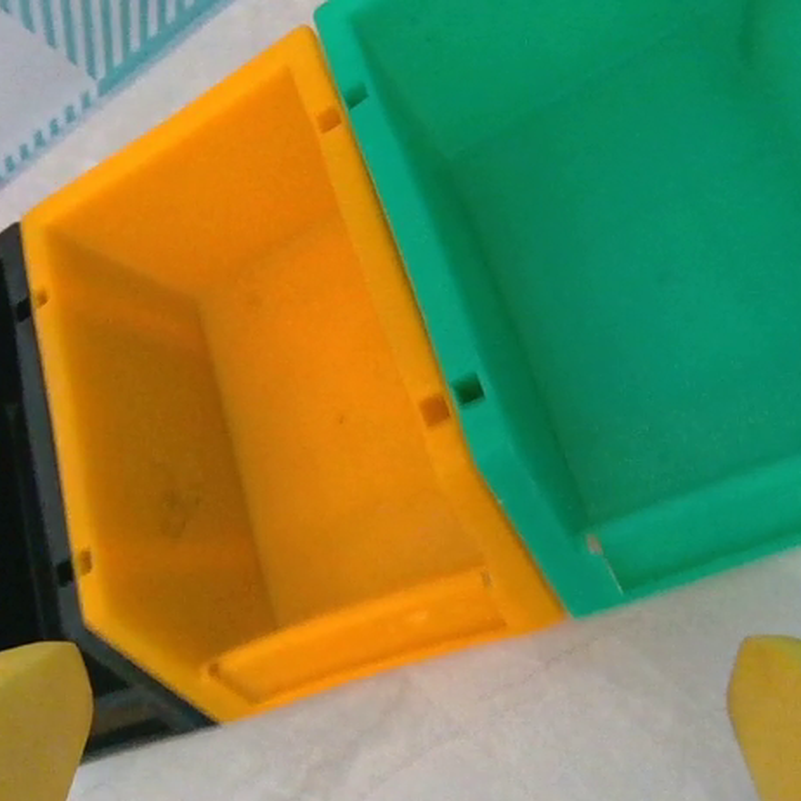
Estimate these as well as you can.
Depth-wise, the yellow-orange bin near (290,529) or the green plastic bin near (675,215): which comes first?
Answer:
The green plastic bin
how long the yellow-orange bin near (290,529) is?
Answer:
179 mm
